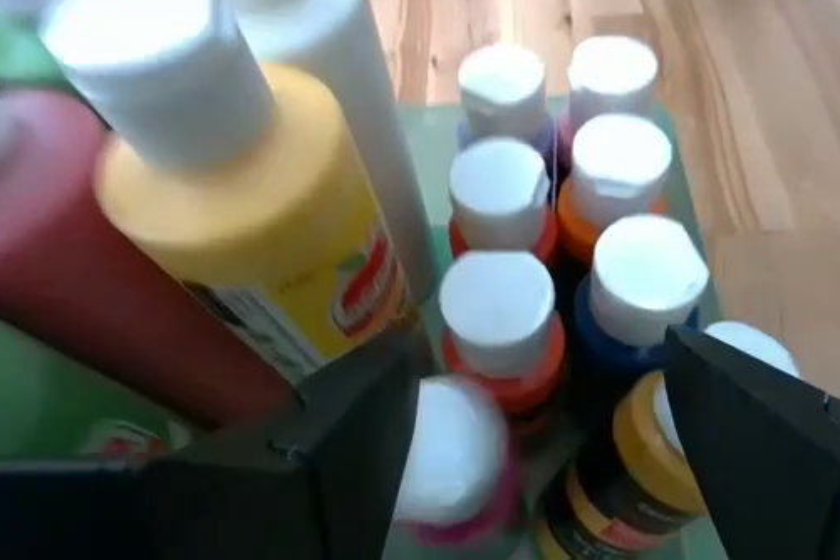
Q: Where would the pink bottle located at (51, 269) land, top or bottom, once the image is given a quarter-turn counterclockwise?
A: bottom
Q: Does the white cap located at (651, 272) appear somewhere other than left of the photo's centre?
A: yes
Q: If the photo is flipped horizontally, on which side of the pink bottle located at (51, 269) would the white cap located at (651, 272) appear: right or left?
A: left
